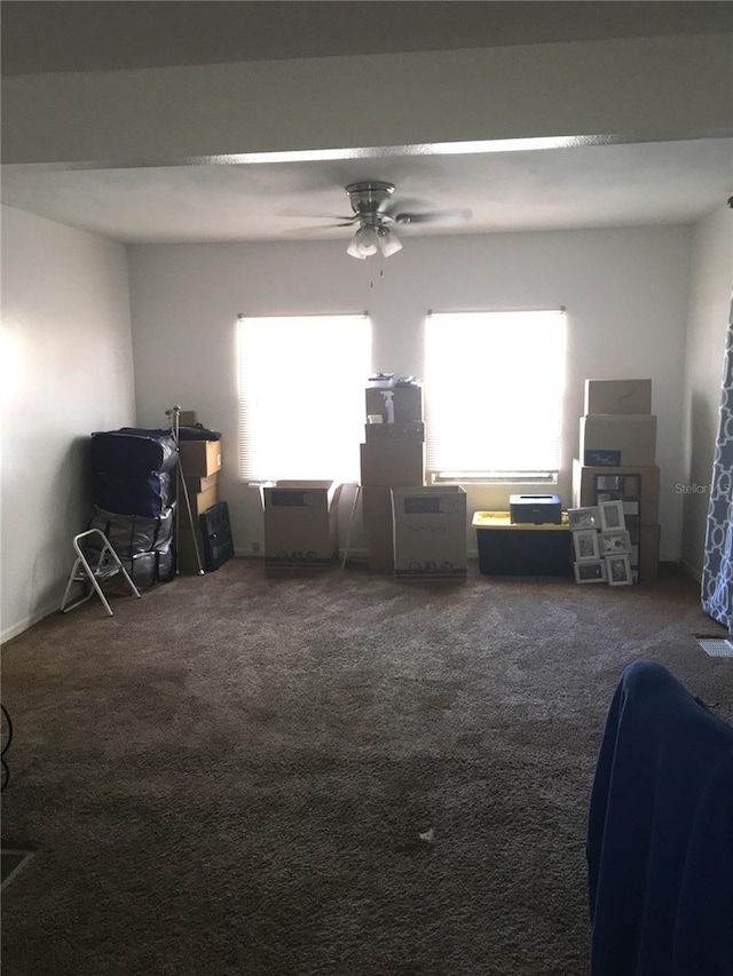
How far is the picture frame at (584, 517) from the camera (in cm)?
527.7
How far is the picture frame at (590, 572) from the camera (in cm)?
525.4
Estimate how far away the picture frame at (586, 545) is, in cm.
527.7
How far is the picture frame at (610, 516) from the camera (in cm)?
526.6
